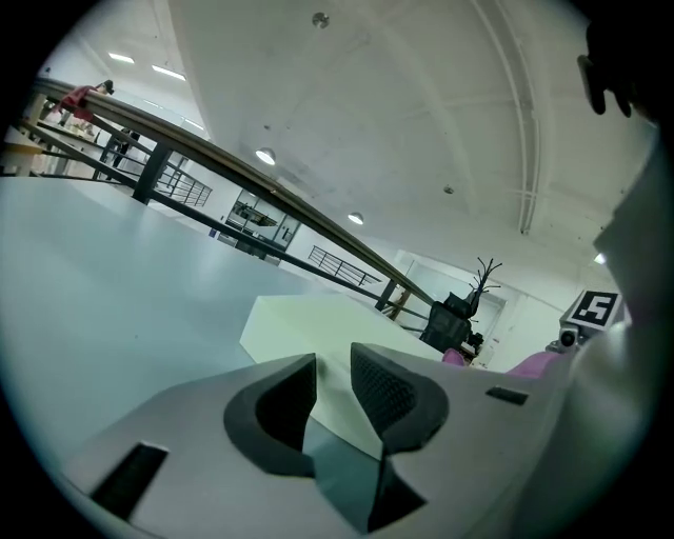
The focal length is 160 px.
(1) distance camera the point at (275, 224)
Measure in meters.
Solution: 6.67
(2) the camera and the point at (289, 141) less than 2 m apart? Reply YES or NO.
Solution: NO
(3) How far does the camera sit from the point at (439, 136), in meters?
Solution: 1.91
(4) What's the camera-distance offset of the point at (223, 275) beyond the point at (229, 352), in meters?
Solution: 0.13
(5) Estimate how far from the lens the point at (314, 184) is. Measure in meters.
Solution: 4.95
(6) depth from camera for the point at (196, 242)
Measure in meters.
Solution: 0.30
